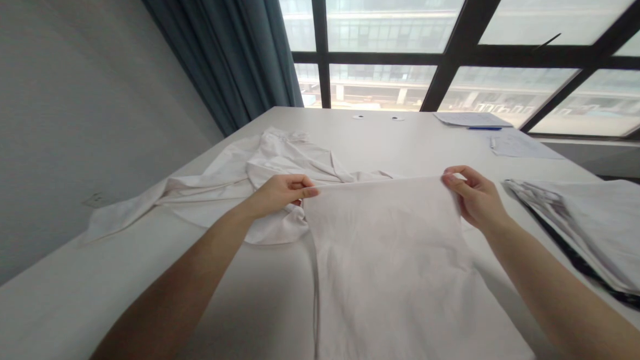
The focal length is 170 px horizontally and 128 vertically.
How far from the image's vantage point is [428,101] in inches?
44.04

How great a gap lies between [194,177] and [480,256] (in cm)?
66.3

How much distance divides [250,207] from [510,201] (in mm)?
577

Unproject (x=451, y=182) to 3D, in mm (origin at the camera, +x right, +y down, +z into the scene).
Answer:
(196, 5, 230)

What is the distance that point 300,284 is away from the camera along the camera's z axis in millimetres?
279

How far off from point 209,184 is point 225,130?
3.783 ft

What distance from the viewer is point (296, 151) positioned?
23.00 inches

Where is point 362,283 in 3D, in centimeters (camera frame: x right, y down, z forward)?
(6.3, 20.0, 24.5)

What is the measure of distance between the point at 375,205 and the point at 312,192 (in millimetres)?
103

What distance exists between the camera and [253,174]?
0.467 metres

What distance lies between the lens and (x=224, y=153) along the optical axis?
583 mm

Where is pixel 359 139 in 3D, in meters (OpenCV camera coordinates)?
(0.154, -0.211, 0.644)

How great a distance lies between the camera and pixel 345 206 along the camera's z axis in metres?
0.268

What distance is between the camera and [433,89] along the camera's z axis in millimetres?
1049

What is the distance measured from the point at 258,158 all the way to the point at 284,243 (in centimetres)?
33.4

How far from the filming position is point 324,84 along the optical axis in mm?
1217

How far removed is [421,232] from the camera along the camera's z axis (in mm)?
243
